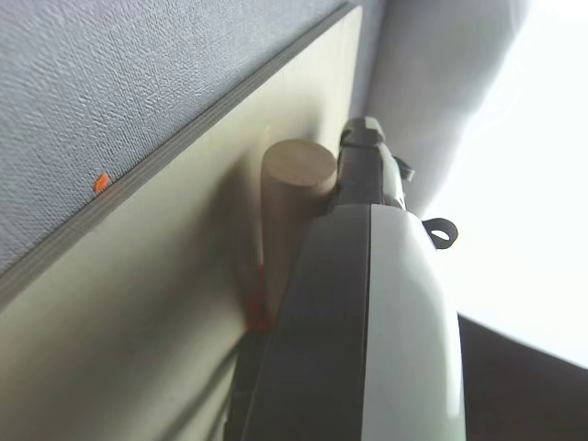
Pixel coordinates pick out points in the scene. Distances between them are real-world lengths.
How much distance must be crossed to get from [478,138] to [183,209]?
0.290 meters

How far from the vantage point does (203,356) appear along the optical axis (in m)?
0.130

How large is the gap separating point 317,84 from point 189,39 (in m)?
0.080

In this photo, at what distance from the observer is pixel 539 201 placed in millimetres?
316

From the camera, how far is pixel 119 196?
65 millimetres

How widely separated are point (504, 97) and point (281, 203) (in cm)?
25.4

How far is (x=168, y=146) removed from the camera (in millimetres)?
76

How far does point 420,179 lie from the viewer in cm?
34.1

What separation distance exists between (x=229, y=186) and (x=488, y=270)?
432 millimetres

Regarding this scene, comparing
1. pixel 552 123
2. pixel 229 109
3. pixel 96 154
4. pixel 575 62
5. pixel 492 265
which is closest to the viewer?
pixel 96 154

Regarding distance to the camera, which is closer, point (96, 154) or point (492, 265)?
point (96, 154)

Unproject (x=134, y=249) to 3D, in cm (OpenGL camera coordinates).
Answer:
(-4.5, -0.4, -7.2)

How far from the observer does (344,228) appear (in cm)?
7.3

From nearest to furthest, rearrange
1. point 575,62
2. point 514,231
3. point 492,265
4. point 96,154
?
1. point 96,154
2. point 575,62
3. point 514,231
4. point 492,265

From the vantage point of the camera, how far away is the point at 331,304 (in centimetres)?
6.1

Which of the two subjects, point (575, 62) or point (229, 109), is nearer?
point (229, 109)

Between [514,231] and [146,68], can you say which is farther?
[514,231]

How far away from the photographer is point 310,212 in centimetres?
9.3

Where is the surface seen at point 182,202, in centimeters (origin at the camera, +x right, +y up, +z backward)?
(-3.8, 0.8, -8.2)

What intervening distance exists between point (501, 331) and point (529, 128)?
0.409 m

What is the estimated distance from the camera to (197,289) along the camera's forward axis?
106mm

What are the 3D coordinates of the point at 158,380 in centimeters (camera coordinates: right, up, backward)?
(-5.6, -5.2, -10.2)

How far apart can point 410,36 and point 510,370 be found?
0.599 metres
